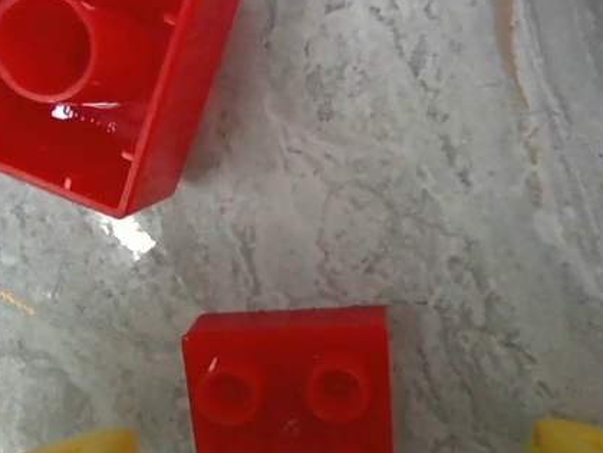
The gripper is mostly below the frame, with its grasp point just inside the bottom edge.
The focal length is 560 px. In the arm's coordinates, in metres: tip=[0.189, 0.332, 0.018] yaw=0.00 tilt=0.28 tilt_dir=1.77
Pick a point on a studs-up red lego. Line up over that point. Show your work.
Studs-up red lego: pixel (289, 410)
Where the gripper would land: (332, 450)
Gap right in the picture ≈ -0.006 m
Gap up in the picture ≈ 0.009 m
Picture right, in the arm's axes = (cos(yaw), sin(yaw)) = (cos(0.00), sin(0.00)) = (1.000, 0.000)
Picture up, in the arm's axes = (-sin(yaw), cos(yaw)) = (0.000, 1.000)
Move = gap right × picture right + gap up × picture up = -0.006 × (1.000, 0.000) + 0.009 × (0.000, 1.000) = (-0.006, 0.009) m
Target = tip + move = (0.189, 0.332) + (-0.006, 0.009) = (0.183, 0.341) m
Length of the move = √((-0.006)² + 0.009²) = 0.011 m
Lined up before moving (within 0.02 m)? 0.011 < 0.02, so yes
